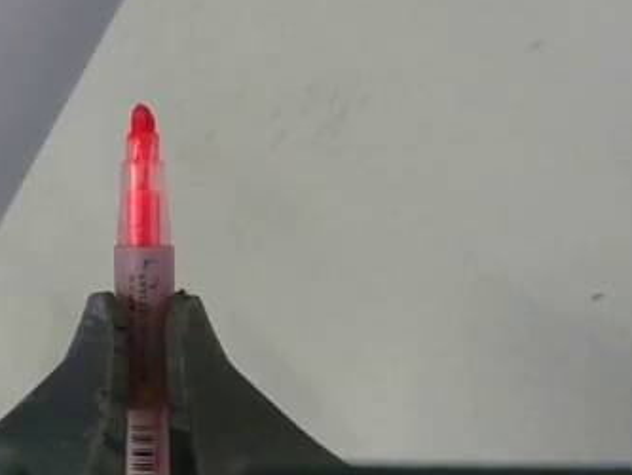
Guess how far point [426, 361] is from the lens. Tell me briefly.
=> 31.1 centimetres or so.
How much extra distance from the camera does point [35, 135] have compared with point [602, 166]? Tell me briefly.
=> That's about 39.2 centimetres.
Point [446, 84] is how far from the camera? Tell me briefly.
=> 34.9 centimetres.
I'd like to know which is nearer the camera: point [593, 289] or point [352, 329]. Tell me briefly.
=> Point [593, 289] is closer to the camera.
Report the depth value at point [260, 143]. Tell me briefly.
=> Estimated at 41.5 centimetres.
